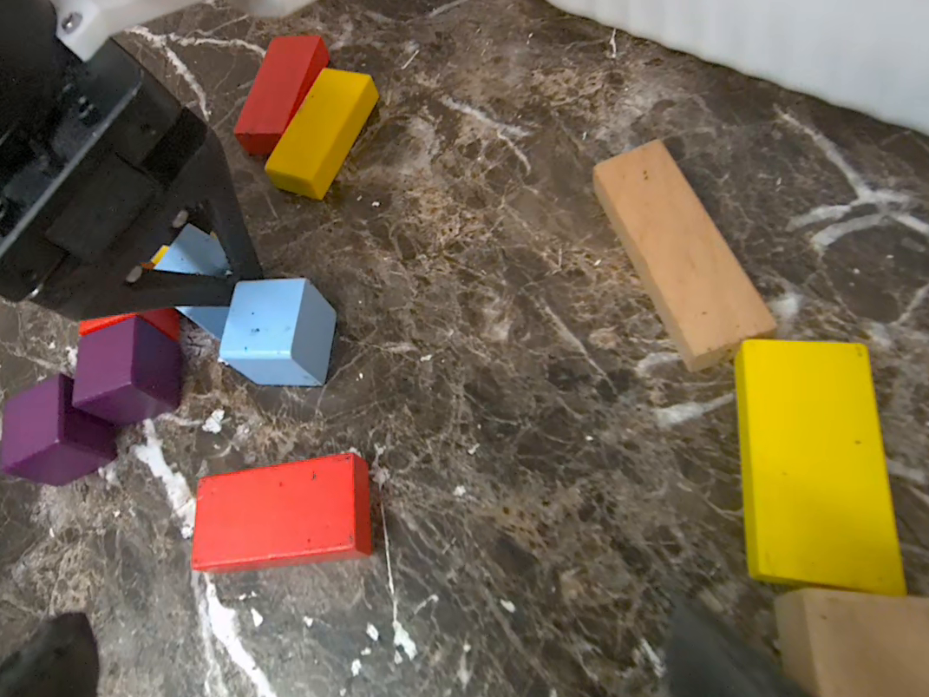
From the camera's angle, does the purple cube at pixel column 56, row 443 head right if it's pushed away from the red bar at pixel column 276, row 515?
(A) no (B) yes
Answer: A
To help a person at the camera spot the purple cube at pixel column 56, row 443, should I tell them it's left or right of the yellow bar at pixel column 323, row 131?
(A) left (B) right
Answer: A
Treated as a south-up map, would the yellow bar at pixel column 323, row 131 lie to the south of the red bar at pixel column 276, row 515?
(A) yes (B) no
Answer: A
